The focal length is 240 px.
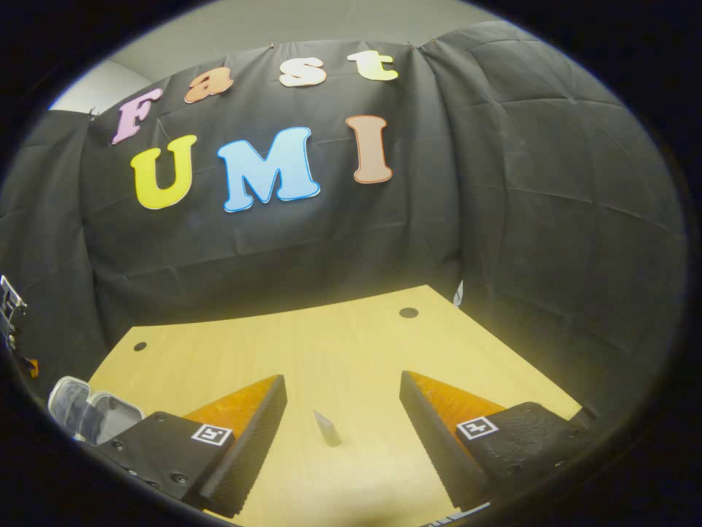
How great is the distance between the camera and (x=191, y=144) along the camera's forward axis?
24.56 inches

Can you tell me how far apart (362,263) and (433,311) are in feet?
1.147

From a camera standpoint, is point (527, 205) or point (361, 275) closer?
point (527, 205)

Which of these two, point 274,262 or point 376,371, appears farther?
point 274,262

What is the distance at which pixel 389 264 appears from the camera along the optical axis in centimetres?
90.4

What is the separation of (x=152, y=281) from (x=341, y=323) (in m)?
0.780

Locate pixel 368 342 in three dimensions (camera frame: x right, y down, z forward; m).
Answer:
(0.045, 0.213, 0.532)

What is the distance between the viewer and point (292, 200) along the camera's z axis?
76.6cm

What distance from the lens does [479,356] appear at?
1.373 feet

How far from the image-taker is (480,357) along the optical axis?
41.5 centimetres

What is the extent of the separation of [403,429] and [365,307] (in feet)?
1.469

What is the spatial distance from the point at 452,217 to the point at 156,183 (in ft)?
4.019

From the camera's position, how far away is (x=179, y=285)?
28.42 inches

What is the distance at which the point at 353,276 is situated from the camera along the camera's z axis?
87.7 cm

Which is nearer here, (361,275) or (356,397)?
(356,397)

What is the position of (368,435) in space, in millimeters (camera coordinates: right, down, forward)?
(33, 307, 276)

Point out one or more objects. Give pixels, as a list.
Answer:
- suitcase (90, 410)
- skin care product (328, 429)

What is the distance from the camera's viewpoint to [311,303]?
2.821 ft
